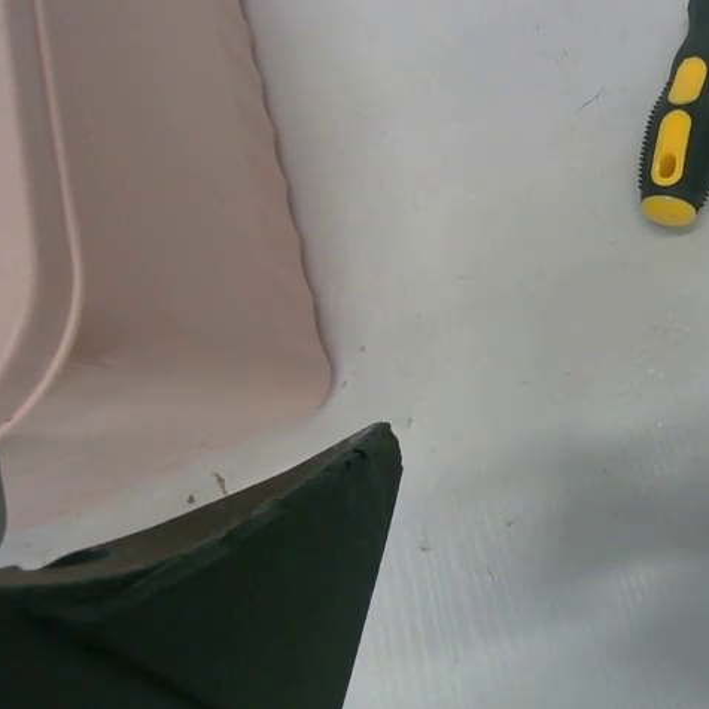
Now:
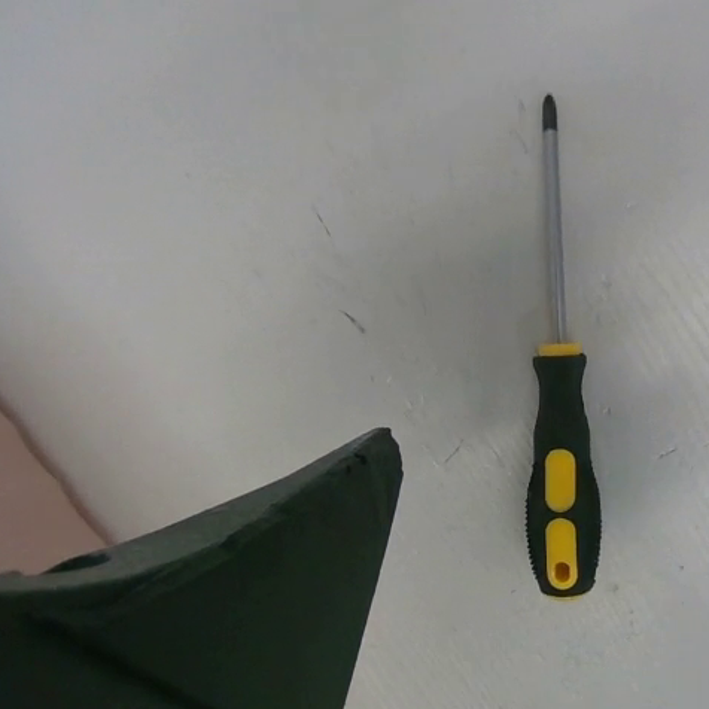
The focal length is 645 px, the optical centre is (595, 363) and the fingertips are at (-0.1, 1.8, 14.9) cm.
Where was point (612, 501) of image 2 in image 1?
out of view
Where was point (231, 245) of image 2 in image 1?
out of view
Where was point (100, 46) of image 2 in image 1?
out of view
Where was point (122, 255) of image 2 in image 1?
out of view
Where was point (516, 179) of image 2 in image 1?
out of view
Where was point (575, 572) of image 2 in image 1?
[681, 169]
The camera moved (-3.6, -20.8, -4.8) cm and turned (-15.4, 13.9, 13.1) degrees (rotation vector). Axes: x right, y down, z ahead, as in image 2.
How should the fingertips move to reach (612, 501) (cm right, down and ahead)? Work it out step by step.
In image 1: out of view, so can't triangulate
Depth by eye: about 27.7 cm
Right of the camera = (x - centre x) * depth / focal length = (612 - 595) * 27.7 / 645 = 0.7 cm
Down from the camera = (y - centre y) * depth / focal length = (501 - 363) * 27.7 / 645 = 5.9 cm
Offset = (right, down, depth) - fingertips = (0.7, 5.9, 27.7) - (-0.1, 1.8, 14.9) = (0.8, 4.1, 12.8) cm
Between the fingers? no
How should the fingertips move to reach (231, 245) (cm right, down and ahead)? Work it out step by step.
In image 1: out of view, so can't triangulate
Depth by eye: about 26.2 cm
Right of the camera: about -14.9 cm
Down from the camera: about -4.9 cm
Offset = (right, down, depth) - fingertips = (-14.9, -4.9, 26.2) - (-0.1, 1.8, 14.9) = (-14.8, -6.7, 11.3) cm
Between the fingers? no
